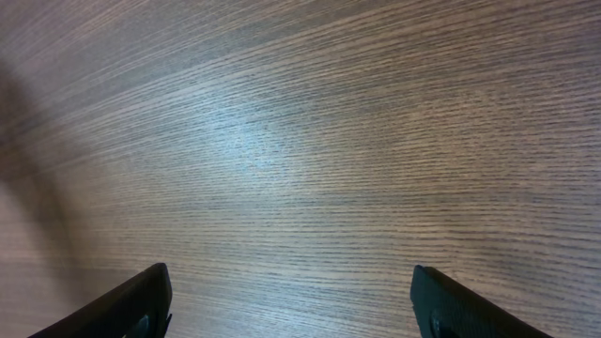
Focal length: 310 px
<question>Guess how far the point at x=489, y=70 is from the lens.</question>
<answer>Depth: 0.136 metres.</answer>
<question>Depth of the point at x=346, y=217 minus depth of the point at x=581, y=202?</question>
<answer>0.047 metres more distance.</answer>
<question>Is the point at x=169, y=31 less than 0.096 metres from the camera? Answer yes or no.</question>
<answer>No.</answer>
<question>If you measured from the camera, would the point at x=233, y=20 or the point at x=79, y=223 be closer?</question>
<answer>It looks like the point at x=233, y=20 is nearer.</answer>
